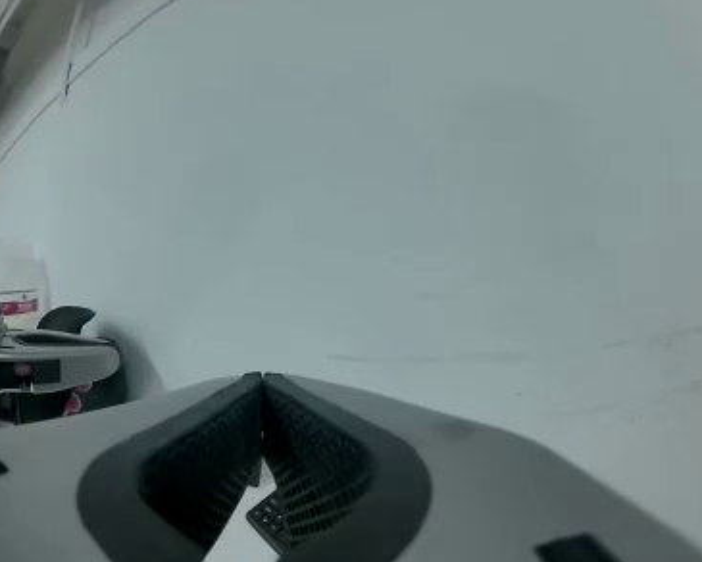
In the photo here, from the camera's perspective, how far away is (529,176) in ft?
1.450

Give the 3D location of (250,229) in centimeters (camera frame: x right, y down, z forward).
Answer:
(-19.6, -10.1, 54.7)

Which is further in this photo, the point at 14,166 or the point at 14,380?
the point at 14,166

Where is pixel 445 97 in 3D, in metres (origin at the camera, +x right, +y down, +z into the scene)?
(0.179, -0.305, 0.454)

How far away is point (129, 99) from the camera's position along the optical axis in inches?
23.77

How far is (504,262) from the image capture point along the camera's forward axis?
0.463 m

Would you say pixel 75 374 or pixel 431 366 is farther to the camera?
pixel 431 366

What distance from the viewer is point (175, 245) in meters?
0.591

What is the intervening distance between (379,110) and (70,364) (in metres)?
0.562

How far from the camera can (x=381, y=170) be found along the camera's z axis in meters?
0.489

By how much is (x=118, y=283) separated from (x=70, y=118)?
0.809 metres

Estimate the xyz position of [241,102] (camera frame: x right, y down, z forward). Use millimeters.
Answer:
(-223, -391, 530)

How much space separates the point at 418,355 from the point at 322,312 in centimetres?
17.9

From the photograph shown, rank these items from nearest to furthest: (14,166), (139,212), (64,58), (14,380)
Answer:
(14,380) < (139,212) < (64,58) < (14,166)

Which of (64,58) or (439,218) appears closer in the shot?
(439,218)

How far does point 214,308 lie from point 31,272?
3.178ft

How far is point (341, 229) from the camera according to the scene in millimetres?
511

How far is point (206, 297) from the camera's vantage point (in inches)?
22.93

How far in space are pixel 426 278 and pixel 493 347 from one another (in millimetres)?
156

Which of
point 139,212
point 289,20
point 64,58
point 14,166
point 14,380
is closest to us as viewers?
point 14,380

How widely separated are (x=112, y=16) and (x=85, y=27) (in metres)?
0.317

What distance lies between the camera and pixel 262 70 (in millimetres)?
513

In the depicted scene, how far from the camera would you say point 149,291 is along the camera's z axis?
2.041 ft
